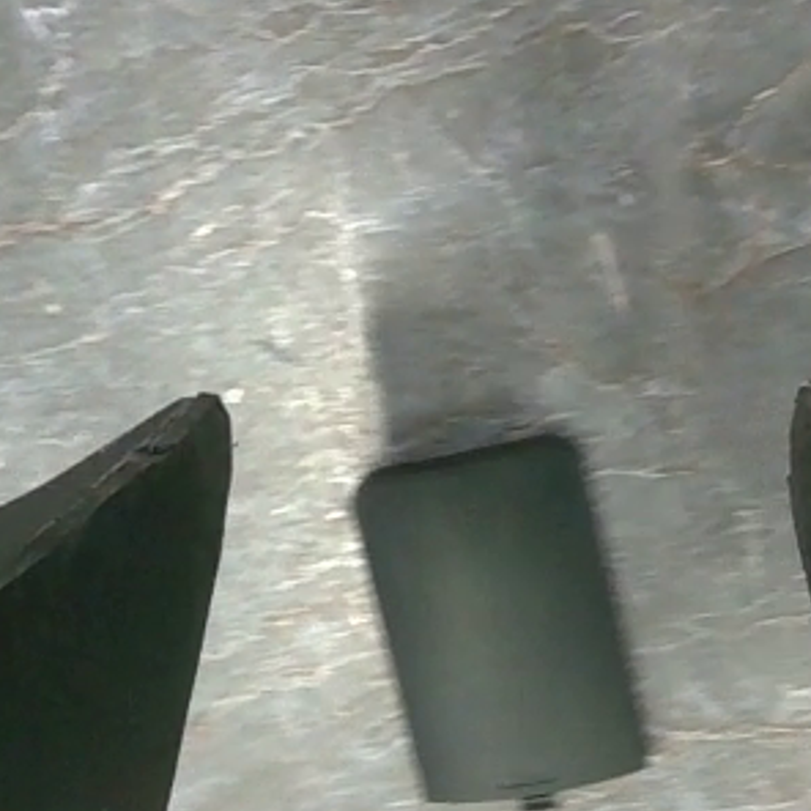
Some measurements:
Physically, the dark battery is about 0.060 m in length.
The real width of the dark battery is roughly 0.039 m.
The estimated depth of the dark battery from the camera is 0.193 m.
